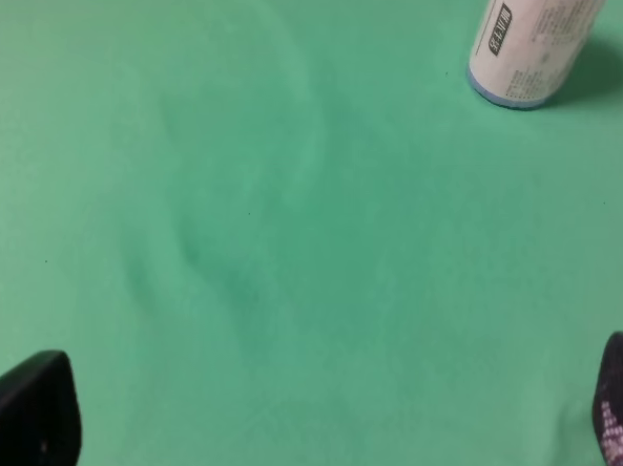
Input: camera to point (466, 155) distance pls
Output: 0.410 m
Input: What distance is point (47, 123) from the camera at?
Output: 0.415 m
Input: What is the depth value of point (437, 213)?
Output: 0.389 m
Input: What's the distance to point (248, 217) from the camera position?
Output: 0.385 m
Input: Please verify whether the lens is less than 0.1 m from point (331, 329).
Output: no
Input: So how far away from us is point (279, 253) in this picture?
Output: 0.374 m
